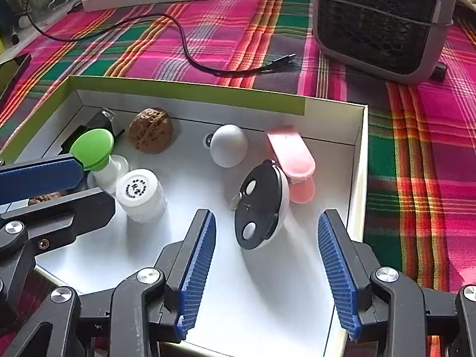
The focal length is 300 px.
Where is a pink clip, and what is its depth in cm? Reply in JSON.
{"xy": [286, 146], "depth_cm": 16.7}
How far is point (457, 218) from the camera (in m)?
0.153
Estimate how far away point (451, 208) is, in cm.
15.8
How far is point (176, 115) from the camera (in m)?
0.215
